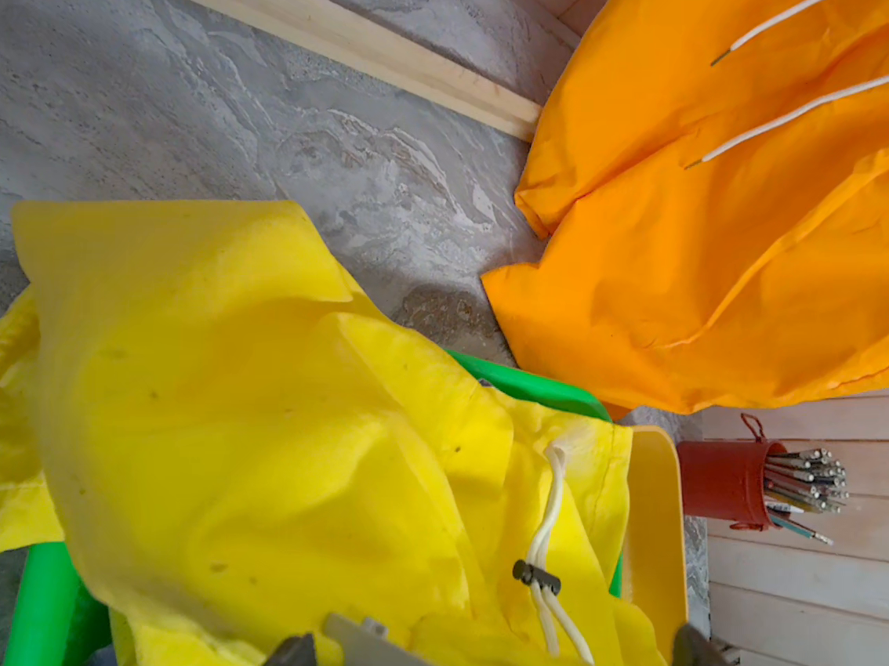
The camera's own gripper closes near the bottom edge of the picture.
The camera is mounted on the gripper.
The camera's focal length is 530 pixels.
How far do the fingertips need to slide left or right to match up with the green basket @ (59, 629)? Tell me briefly.
Answer:
About 16.4 cm left, I think.
If the end effector travels 10 cm straight along where it's pointed, does it stop short of the green basket @ (59, 629)?
Answer:
no
